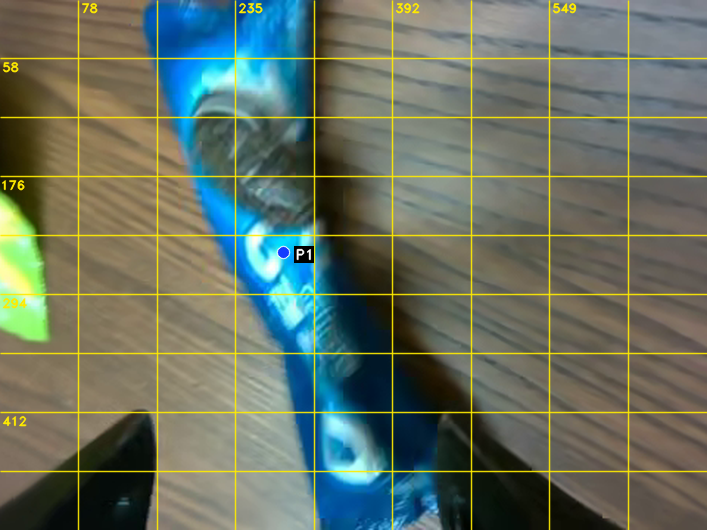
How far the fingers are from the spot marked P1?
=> About 0.064 m.
